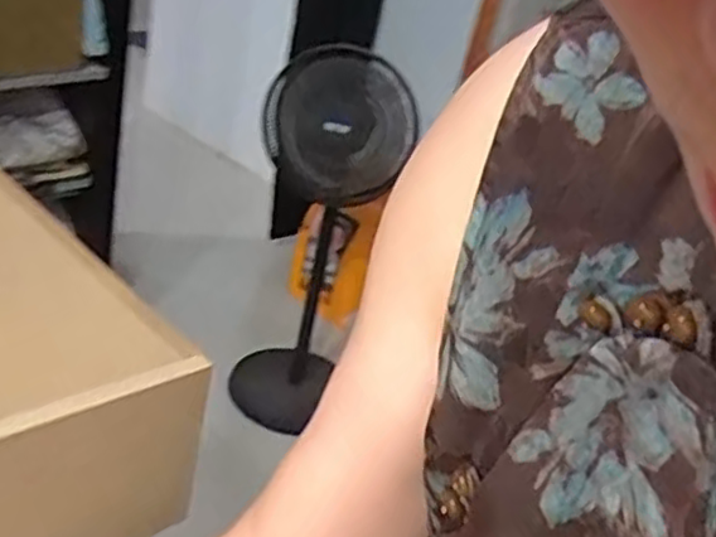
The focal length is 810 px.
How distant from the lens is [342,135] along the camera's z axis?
1.740 metres

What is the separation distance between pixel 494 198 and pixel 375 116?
1523mm

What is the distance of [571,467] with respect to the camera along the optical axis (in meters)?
0.243

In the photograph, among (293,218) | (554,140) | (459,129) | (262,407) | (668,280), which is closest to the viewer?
(668,280)

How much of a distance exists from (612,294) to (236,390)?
1.756m

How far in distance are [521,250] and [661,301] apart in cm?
5.3

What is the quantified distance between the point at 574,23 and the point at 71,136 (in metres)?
1.575

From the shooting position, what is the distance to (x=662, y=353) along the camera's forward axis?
8.78 inches

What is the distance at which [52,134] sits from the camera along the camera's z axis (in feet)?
5.417

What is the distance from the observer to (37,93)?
155.7cm

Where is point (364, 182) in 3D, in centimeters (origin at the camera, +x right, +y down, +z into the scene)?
(1.5, -19.0, 178.3)

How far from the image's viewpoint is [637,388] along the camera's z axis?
22.9cm

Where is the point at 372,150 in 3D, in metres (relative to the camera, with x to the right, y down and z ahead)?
(0.032, -0.257, 1.768)

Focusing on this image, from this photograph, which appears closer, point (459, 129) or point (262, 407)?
point (459, 129)

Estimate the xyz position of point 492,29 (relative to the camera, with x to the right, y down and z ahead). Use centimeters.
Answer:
(25.8, -46.0, 156.3)

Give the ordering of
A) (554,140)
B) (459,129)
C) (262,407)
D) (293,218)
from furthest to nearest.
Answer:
1. (293,218)
2. (262,407)
3. (459,129)
4. (554,140)

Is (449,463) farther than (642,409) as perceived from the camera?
Yes

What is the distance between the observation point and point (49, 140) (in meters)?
1.643

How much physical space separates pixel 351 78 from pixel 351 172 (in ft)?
0.654

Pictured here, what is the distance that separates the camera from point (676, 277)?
0.223m

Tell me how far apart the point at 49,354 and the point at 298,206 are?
1.807m

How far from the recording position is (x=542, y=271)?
0.852 ft

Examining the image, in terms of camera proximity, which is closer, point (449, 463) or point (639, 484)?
point (639, 484)
